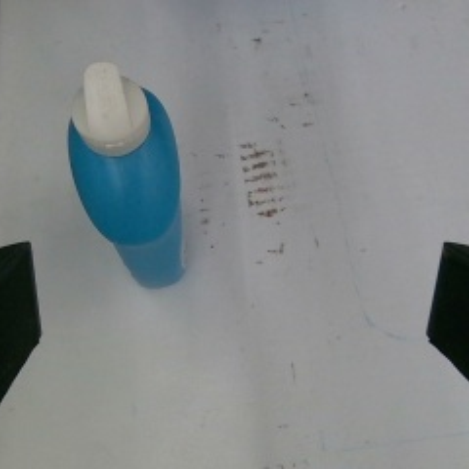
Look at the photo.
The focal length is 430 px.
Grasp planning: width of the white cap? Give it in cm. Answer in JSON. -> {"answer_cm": 3.1}
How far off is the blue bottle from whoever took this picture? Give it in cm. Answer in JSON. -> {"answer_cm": 17.9}
